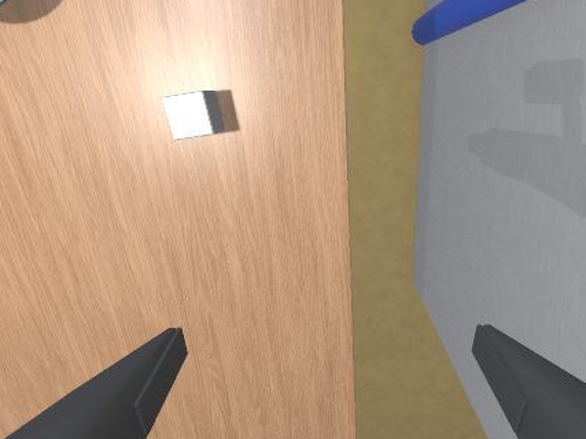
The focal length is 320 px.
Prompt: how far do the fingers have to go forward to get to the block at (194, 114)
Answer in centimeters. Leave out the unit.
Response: 28.0

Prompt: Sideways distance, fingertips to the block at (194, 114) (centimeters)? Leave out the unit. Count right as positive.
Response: -14.2

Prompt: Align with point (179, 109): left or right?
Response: left

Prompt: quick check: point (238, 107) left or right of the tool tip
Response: left

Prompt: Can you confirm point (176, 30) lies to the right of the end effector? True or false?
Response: false

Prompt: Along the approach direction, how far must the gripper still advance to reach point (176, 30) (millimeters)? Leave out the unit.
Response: 330

